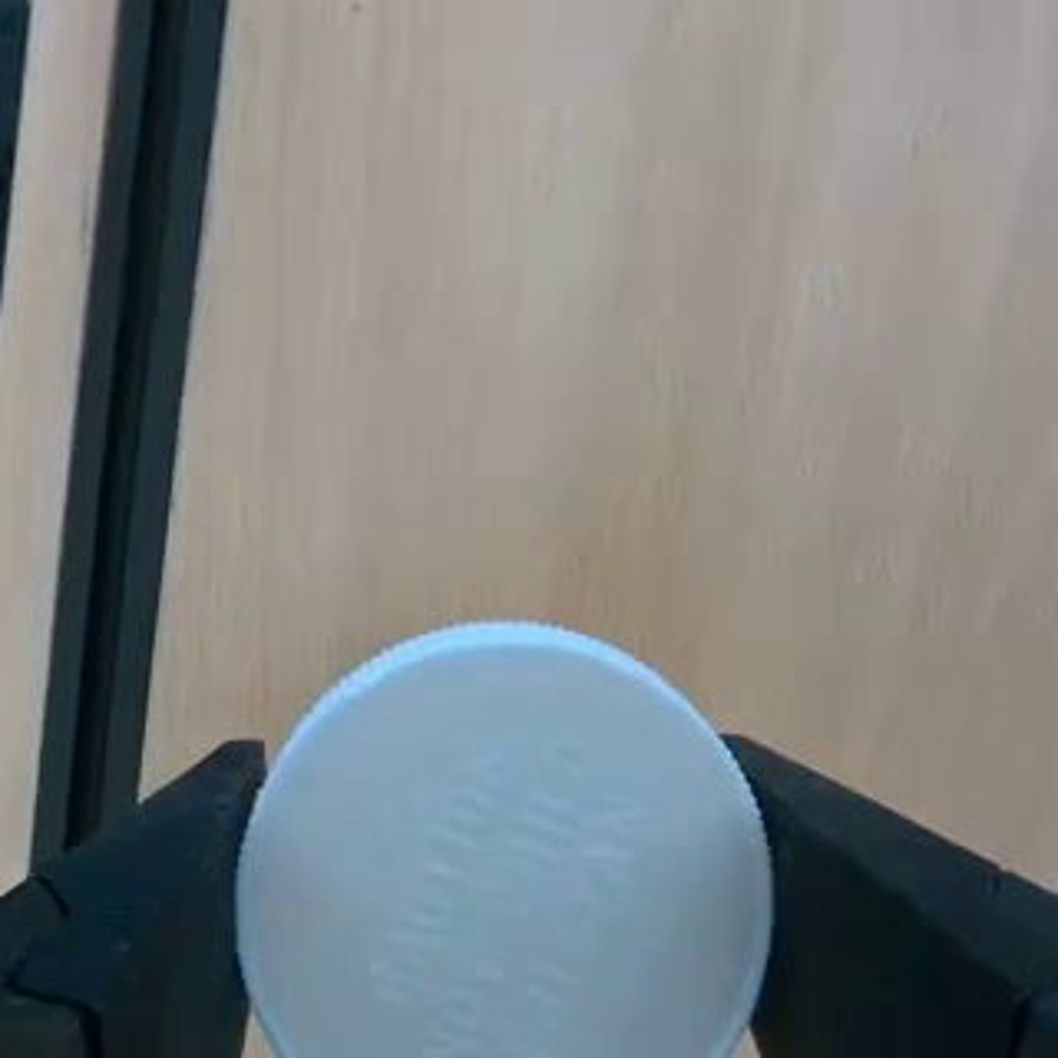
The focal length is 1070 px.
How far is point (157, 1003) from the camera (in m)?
0.071
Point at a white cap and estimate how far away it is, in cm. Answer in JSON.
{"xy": [507, 877], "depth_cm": 8.5}
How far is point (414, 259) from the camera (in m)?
0.152
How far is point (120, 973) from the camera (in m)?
0.065
